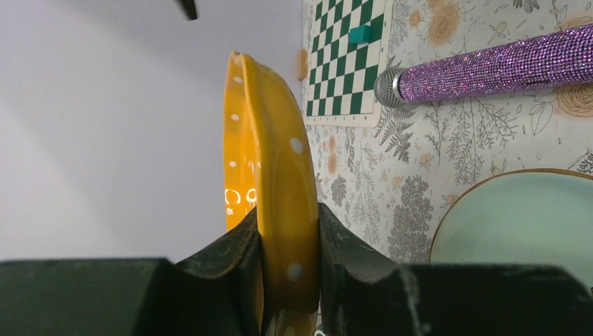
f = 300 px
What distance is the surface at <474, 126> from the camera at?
~29.4 cm
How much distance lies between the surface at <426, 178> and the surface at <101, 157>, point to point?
~62.0 cm
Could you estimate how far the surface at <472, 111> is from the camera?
~29.7 cm
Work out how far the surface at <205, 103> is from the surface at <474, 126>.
~57.4 cm
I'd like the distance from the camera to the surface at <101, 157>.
~61.8 cm
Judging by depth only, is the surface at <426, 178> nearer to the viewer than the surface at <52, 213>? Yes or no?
yes
